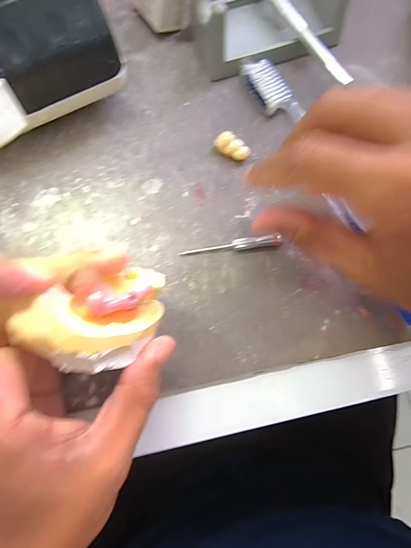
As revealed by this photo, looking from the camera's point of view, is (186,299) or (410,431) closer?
(186,299)

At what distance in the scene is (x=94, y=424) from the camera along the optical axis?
0.133 m

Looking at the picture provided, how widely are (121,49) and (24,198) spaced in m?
0.127

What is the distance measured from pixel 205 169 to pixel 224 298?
8.4 cm

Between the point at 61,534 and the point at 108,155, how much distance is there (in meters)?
0.197

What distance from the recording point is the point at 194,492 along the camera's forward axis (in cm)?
39.4

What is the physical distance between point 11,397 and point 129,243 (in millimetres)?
108

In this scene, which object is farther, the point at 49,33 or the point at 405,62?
the point at 405,62

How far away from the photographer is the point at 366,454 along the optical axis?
46.1 cm

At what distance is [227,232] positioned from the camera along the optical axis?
0.198 meters

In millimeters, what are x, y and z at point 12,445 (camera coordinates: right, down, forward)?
(-63, 56, 104)

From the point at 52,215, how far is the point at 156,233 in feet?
0.218

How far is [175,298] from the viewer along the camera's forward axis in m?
0.189

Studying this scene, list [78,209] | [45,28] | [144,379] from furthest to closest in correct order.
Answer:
[78,209]
[45,28]
[144,379]

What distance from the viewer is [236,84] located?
0.725 feet

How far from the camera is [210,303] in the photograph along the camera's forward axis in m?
0.189

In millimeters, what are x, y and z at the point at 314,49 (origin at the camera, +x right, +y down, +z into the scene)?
(70, -144, 206)

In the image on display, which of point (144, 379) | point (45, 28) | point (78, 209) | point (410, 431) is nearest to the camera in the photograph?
point (144, 379)

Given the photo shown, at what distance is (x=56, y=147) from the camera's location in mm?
213

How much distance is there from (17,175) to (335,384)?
23.5 centimetres

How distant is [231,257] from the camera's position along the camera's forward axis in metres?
0.194

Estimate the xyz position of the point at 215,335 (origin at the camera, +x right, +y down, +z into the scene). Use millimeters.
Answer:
(6, 35, 185)

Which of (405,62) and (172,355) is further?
(405,62)
